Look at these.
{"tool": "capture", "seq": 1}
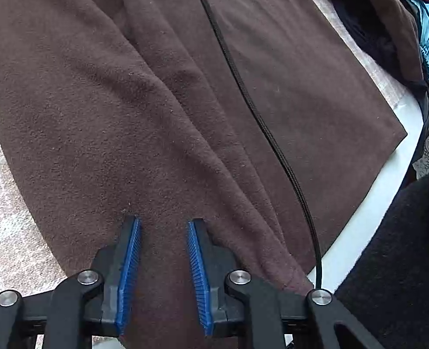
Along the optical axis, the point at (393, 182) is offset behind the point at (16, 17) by 5.3 inches.
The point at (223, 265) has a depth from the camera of 3.6 inches.
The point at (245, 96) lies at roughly 7.2 inches from the camera.
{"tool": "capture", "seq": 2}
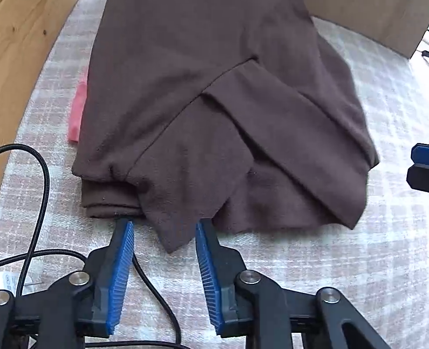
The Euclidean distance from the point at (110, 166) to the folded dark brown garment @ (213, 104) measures 3.3 inches.
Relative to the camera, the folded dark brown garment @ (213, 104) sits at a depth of 7.4 inches.
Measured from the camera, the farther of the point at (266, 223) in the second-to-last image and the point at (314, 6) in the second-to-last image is the point at (314, 6) in the second-to-last image.
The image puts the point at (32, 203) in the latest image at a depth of 7.1 inches.
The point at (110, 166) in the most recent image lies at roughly 6.8 inches from the camera.
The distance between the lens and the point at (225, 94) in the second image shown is 7.4 inches.
